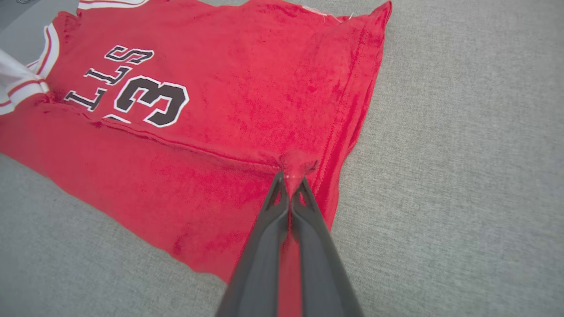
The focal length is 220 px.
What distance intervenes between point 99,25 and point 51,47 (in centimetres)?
6.9

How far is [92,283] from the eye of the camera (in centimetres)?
15.7

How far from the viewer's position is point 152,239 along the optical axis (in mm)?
153

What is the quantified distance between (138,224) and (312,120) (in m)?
0.150

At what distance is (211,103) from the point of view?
0.594 feet

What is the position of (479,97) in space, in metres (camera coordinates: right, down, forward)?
(0.150, -0.045, 0.158)

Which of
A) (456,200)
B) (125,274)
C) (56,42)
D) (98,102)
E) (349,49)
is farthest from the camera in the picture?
(56,42)

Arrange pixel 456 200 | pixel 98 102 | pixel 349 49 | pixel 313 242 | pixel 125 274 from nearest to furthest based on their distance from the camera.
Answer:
pixel 313 242 < pixel 456 200 < pixel 125 274 < pixel 349 49 < pixel 98 102

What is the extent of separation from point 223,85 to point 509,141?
0.716 ft

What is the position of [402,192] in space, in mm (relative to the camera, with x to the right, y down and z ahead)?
(79, 22, 139)

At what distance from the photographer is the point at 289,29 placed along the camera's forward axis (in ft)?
0.673

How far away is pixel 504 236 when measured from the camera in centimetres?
12.1

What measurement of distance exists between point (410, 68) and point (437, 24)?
0.069 meters

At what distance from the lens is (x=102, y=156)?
0.178 meters

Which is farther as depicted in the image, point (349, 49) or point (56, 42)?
point (56, 42)

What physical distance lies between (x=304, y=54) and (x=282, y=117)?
0.215ft

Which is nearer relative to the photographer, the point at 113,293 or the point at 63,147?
the point at 113,293

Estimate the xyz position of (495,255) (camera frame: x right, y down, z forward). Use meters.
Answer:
(0.124, 0.057, 0.119)

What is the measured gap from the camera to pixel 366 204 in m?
0.140

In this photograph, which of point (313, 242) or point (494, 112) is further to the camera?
point (494, 112)

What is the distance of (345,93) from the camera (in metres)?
0.167

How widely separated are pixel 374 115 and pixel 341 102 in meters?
0.026

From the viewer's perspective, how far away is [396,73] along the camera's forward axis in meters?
0.177
